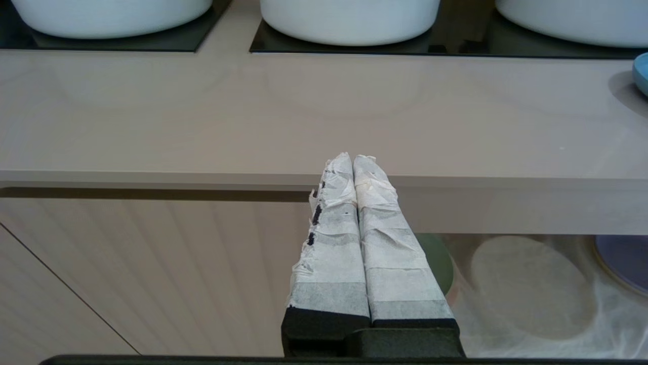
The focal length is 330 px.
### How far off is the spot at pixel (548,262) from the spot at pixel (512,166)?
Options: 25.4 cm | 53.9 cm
53.9 cm

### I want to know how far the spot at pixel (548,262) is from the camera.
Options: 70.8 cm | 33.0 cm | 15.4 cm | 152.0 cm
70.8 cm

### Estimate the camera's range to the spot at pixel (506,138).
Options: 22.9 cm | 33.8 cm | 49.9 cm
33.8 cm

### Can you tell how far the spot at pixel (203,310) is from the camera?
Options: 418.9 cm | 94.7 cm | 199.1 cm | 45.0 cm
45.0 cm

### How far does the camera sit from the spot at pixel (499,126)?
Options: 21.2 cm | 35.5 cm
35.5 cm

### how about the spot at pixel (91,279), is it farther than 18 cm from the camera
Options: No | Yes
Yes

